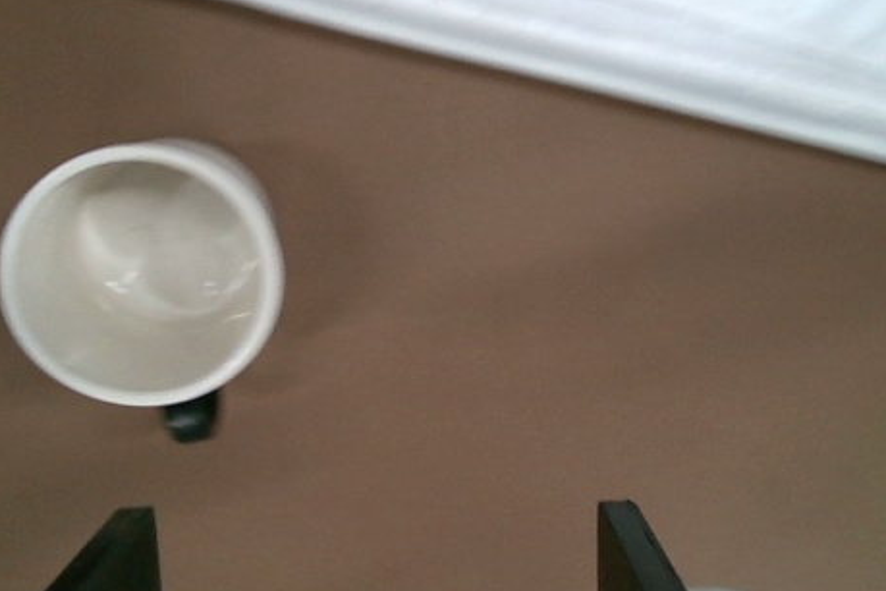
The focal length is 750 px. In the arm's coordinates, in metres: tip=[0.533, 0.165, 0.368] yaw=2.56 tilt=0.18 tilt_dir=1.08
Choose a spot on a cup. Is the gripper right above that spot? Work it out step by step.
Cup: pixel (141, 267)
Where the gripper would land: (397, 242)
Error right in the image: about -0.110 m
Error up in the image: about 0.001 m
Image right, in the arm's axes = (cos(yaw), sin(yaw)) = (cos(2.56), sin(2.56)) = (-0.836, 0.549)
Image up, in the arm's axes = (-sin(yaw), cos(yaw)) = (-0.549, -0.836)
Move = error right * image right + error up * image up = -0.110 * (-0.836, 0.549) + 0.001 * (-0.549, -0.836) = (0.091, -0.061) m
Target = tip + move = (0.533, 0.165) + (0.091, -0.061) = (0.624, 0.104) m
Length of the move = sqrt(0.091^2 + (-0.061)^2) = 0.110 m
Lined up (within 0.02 m)? 0.110 >= 0.02, so no
